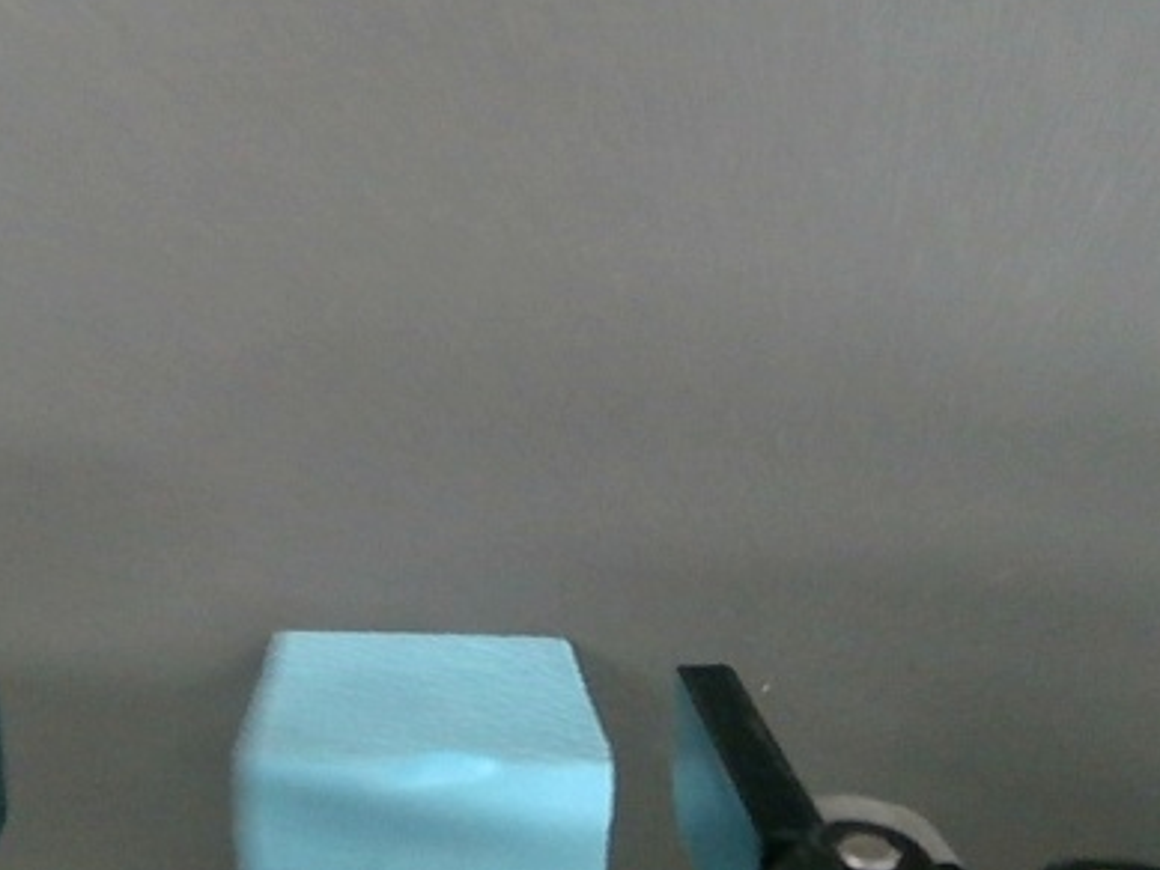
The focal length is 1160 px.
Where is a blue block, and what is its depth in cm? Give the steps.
Pixel: (421, 779)
Opposite edges: (237, 820), (609, 820)
Span in pixels = 609 - 237 = 372 px
True span ≈ 6.6 cm
Depth = focal length × true span / span in pixels = 1160 × 6.6 / 372 = 20.6 cm
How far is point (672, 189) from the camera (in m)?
0.25
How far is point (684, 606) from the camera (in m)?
0.25
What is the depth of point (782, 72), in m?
0.24
